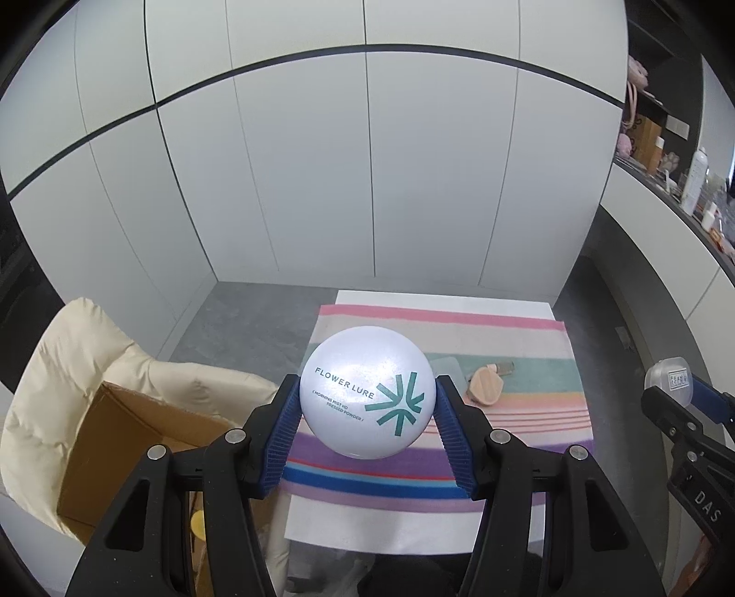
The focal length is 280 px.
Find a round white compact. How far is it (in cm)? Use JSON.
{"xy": [367, 391], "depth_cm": 10.7}
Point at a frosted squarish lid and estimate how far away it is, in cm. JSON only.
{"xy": [448, 367], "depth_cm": 49.7}
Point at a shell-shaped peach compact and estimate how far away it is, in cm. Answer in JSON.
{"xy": [484, 383], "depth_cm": 46.0}
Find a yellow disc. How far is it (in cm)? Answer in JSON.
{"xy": [198, 524], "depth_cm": 29.3}
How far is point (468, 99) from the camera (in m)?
0.652
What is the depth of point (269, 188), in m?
1.005
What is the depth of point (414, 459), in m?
0.409
